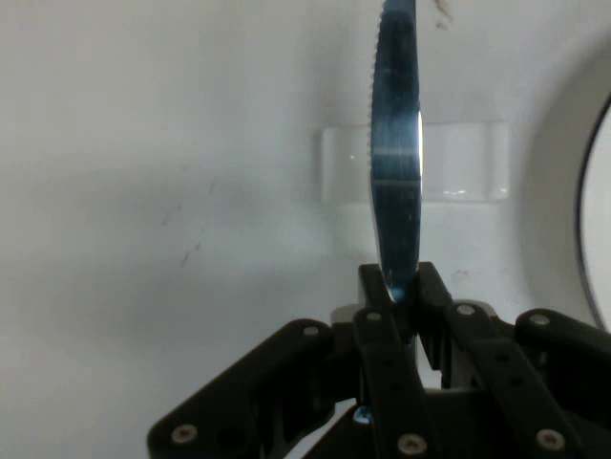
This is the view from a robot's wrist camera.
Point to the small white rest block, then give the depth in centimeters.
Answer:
column 459, row 175, 22.6 cm
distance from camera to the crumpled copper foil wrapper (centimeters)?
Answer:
I don't see a crumpled copper foil wrapper.
